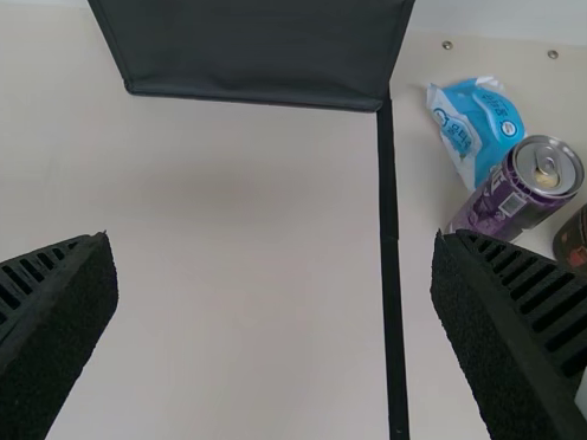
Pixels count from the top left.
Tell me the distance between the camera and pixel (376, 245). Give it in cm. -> 46.2
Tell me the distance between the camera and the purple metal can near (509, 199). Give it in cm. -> 34.7
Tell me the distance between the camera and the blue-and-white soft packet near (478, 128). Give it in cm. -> 46.5
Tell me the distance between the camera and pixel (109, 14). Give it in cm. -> 42.4
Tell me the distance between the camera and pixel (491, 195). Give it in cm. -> 36.8
